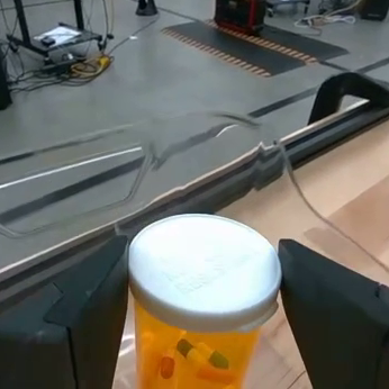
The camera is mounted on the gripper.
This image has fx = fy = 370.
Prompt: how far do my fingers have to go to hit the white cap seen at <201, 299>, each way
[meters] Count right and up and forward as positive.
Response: (-0.003, -0.001, -0.022)

